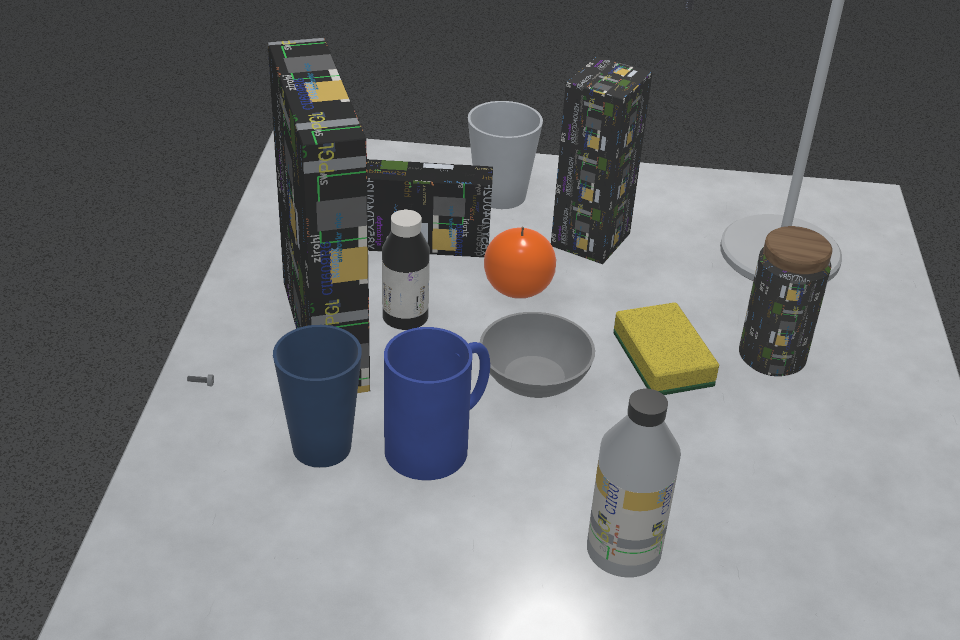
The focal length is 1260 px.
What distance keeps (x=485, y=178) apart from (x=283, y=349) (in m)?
0.358

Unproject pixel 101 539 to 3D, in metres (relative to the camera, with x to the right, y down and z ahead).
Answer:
(-0.318, 0.184, 1.058)

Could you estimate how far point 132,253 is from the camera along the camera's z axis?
2653 millimetres

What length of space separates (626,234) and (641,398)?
0.497m

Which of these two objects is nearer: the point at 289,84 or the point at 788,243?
the point at 289,84

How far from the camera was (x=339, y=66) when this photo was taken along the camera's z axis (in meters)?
3.365

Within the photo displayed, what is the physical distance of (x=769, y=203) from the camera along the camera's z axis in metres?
1.520

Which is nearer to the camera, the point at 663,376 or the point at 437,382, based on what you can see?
the point at 437,382

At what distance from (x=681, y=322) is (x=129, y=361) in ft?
4.597

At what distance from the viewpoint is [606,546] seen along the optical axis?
1037 mm

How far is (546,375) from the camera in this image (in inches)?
48.98

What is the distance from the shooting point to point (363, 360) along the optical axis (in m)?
1.193

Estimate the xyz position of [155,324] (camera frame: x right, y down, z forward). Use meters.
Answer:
(-0.636, 0.009, 2.469)

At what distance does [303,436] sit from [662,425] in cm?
32.6

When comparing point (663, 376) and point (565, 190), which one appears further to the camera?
point (565, 190)

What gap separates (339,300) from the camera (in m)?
1.142

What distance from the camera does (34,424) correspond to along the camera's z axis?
223.3cm
